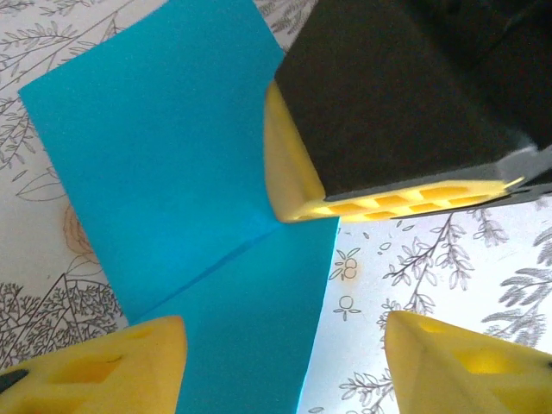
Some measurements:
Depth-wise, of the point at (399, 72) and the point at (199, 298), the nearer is the point at (399, 72).
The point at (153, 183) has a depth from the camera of 0.126 meters.
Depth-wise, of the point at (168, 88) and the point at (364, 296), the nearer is the point at (168, 88).
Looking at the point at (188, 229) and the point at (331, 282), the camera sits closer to the point at (188, 229).
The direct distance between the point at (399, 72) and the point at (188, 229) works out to 0.090 meters.
